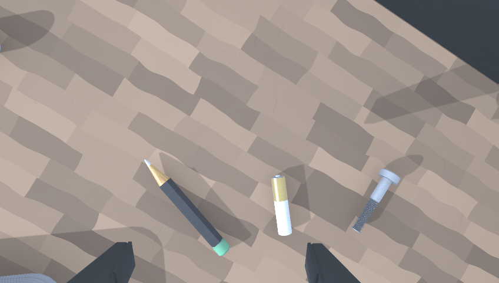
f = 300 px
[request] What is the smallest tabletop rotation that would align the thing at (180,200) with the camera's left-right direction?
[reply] 50°
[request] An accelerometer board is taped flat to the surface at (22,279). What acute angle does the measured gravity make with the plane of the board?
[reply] 0°
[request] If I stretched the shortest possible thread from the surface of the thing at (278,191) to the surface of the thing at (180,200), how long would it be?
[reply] 38 mm
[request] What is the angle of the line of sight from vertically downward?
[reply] 5°
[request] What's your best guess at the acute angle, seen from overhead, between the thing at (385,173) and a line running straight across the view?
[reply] 57°
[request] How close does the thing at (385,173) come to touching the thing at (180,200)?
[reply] 95 mm
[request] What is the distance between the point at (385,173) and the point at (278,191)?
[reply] 83 mm
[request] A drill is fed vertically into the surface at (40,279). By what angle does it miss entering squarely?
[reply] 90°
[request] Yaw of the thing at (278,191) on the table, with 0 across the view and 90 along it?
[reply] 82°
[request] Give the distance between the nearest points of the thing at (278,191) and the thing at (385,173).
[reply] 47 mm
